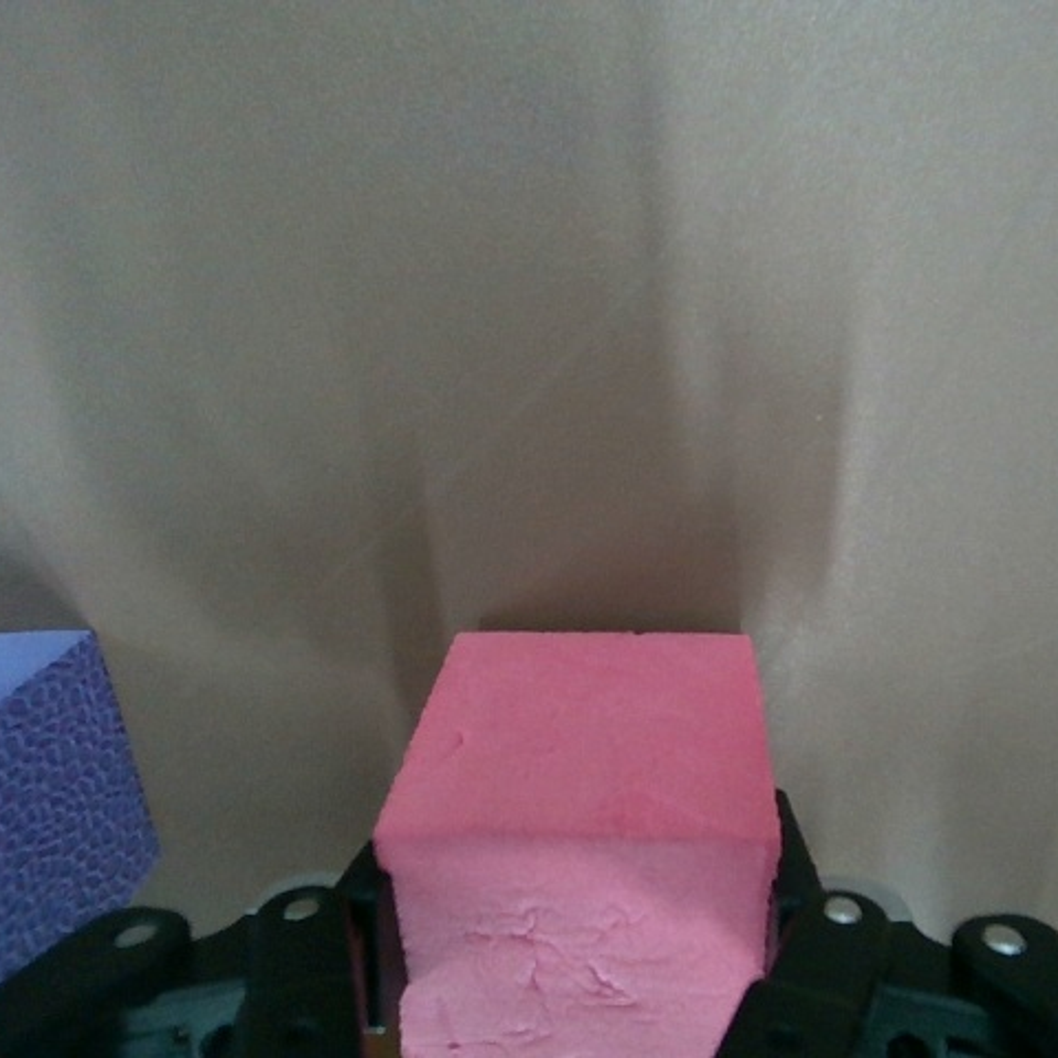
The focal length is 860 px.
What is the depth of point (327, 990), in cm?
9.1
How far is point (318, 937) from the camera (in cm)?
10.7
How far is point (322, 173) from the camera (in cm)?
14.6
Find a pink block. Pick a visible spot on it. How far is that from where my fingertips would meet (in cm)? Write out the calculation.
Where the fingertips would meet: pixel (594, 861), depth ≈ 16.4 cm
Pink block: pixel (576, 838), depth ≈ 11.8 cm
Ahead = object depth − fingertip depth = 11.8 − 16.4 = -4.6 cm
Right of the fingertips ≈ 0.0 cm
Down from the fingertips ≈ -2.1 cm
Total distance = √(ahead² + right² + down²) = √((-4.6)² + 0.0² + (-2.1)²) = 5.1 cm
